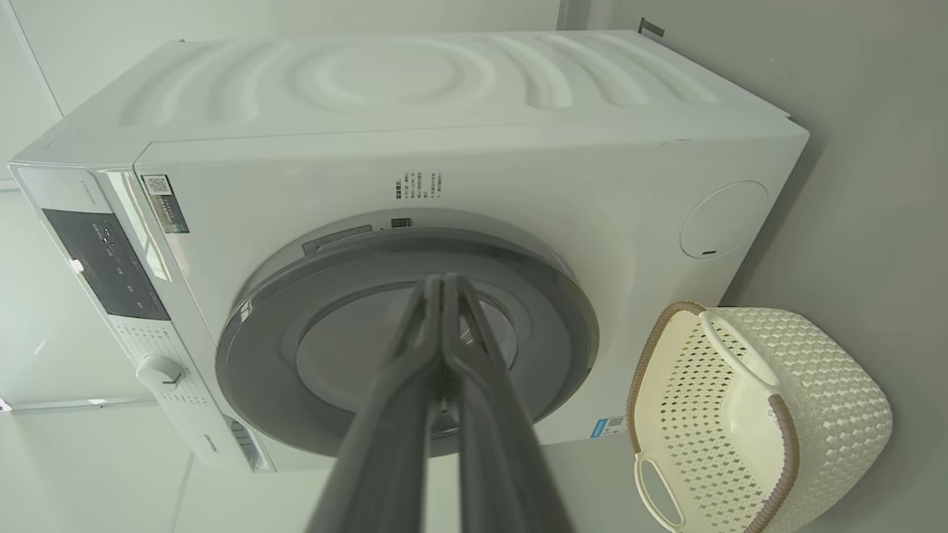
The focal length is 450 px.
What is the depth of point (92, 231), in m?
0.430
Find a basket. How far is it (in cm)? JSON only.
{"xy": [737, 399], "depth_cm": 60.6}
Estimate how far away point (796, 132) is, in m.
0.454
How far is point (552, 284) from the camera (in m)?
0.464
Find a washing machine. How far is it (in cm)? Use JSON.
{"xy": [281, 174], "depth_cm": 39.8}
